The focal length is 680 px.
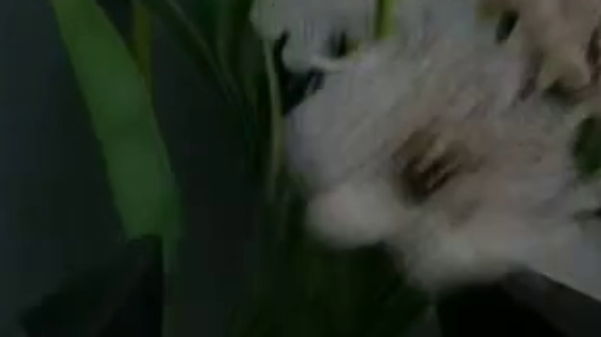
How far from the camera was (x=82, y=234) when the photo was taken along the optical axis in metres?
0.428

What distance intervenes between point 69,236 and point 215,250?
101mm

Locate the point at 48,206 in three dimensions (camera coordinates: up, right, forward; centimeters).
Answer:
(-2.5, -16.6, 43.2)

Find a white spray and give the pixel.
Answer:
(489, 130)

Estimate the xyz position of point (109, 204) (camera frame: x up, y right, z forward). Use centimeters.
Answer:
(-2.5, -13.1, 45.2)

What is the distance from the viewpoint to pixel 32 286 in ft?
1.280

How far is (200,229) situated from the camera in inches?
18.71

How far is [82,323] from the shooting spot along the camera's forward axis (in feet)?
0.241

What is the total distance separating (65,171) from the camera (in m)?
0.456

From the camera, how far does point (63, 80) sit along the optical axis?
515 millimetres

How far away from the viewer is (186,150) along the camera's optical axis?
0.520m

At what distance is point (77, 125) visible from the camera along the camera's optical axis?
489mm
